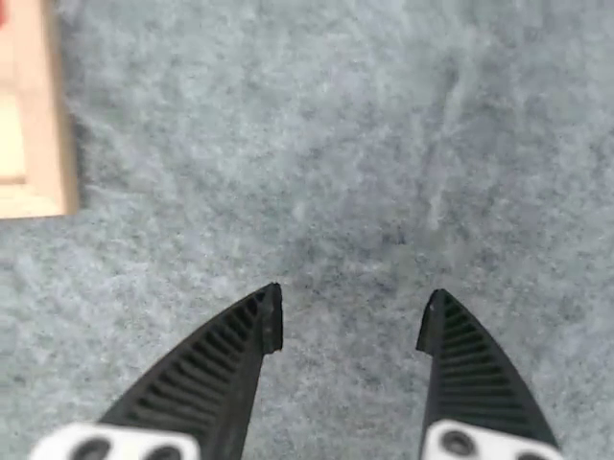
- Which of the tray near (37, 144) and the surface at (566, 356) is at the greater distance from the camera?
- The surface at (566, 356).
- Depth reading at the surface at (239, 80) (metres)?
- 0.136 m.
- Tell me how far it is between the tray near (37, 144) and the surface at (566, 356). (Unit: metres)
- 0.184 m.
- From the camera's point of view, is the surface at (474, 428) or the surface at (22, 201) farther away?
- The surface at (22, 201).
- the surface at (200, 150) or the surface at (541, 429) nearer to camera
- The surface at (541, 429).
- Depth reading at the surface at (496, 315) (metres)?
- 0.149 m.
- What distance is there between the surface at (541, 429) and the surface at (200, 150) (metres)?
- 0.115 m.
